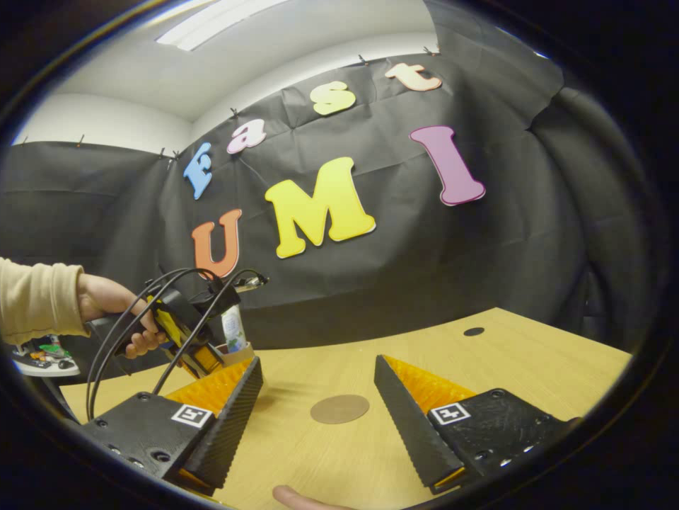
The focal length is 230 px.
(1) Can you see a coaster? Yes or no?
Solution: Yes
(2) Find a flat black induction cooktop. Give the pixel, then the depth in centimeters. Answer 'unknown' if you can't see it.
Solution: unknown
